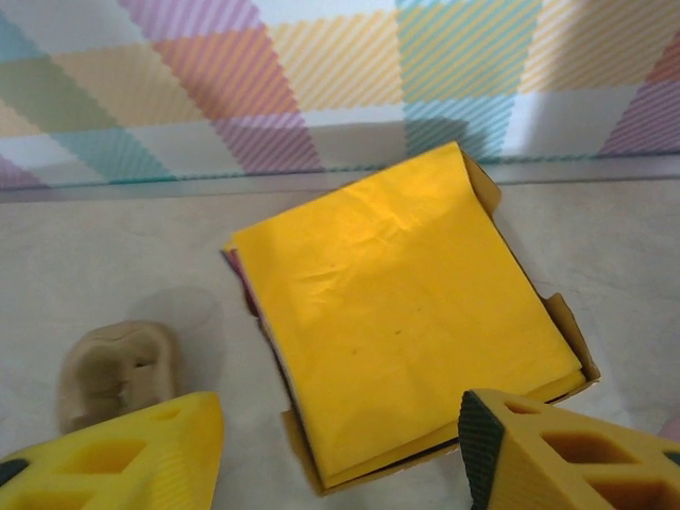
Query: Camera distance of pixel (474, 459)?
Result: 8.5 centimetres
Query: camera to the shallow cardboard tray located at (576, 332) distance pls
Result: 28.3 centimetres
Query: What distance is there between the shallow cardboard tray located at (576, 332) and the moulded pulp carrier located at (113, 372)?
Result: 38.0 centimetres
Query: camera to the moulded pulp carrier located at (113, 372) longer than camera to pixel (653, 19)? (Y/N)
Result: Y
Query: How far is pixel (372, 259) from where the picture was taken?
Result: 34.2 centimetres
Query: Estimate the real-world distance between pixel (474, 459) and pixel (129, 218).
Result: 45.8 centimetres
